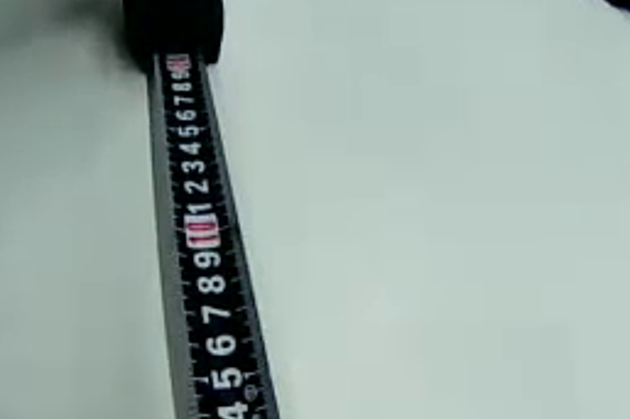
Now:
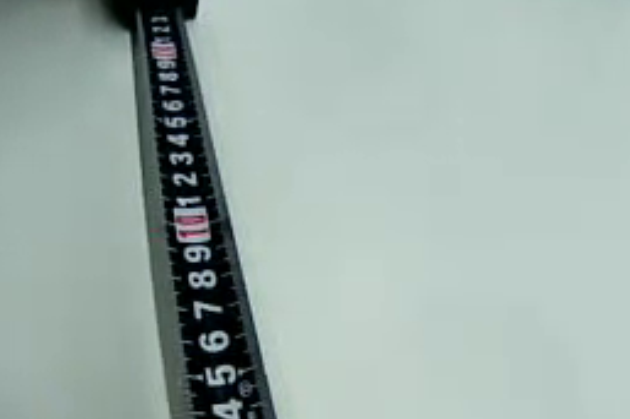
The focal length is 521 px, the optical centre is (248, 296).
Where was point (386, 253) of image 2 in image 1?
[417, 329]
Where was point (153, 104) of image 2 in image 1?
[170, 155]
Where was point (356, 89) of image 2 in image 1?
[386, 141]
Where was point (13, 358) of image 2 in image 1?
out of view
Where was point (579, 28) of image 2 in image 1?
[610, 69]
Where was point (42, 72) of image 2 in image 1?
[53, 111]
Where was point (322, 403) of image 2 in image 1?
out of view
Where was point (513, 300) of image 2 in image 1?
[547, 377]
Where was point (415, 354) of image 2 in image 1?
out of view
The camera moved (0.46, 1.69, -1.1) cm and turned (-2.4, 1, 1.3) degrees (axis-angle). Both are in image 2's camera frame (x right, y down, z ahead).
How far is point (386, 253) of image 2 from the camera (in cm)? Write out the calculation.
Same point in image 1: (417, 329)
Lens distortion: too large to triangulate
Depth ≈ 17.0 cm
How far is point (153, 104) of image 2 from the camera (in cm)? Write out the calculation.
Same point in image 1: (170, 155)
Lens distortion: too large to triangulate
Depth ≈ 19.0 cm
